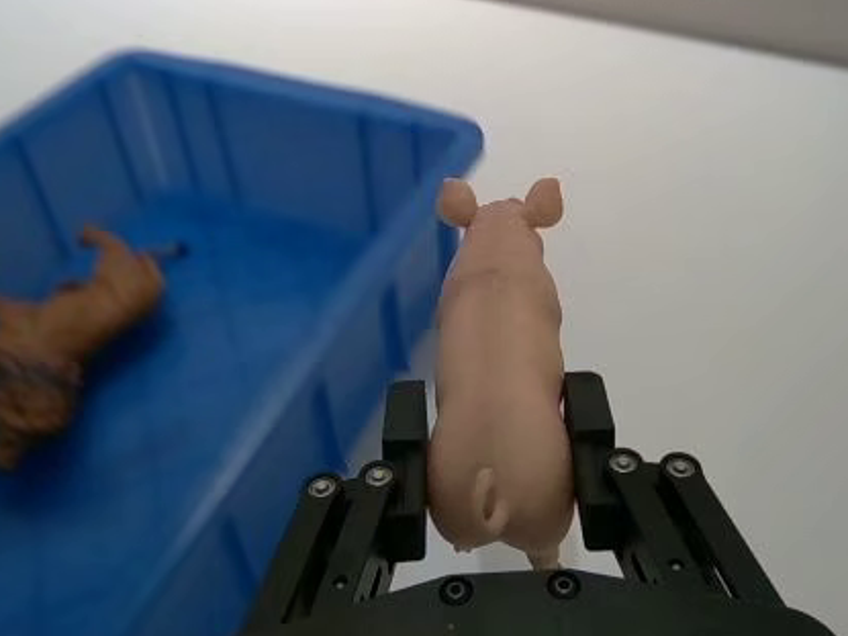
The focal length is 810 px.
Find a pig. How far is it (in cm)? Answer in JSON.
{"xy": [501, 452], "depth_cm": 15.1}
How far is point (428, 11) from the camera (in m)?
0.547
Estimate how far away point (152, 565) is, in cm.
17.2
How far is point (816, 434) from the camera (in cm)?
28.2
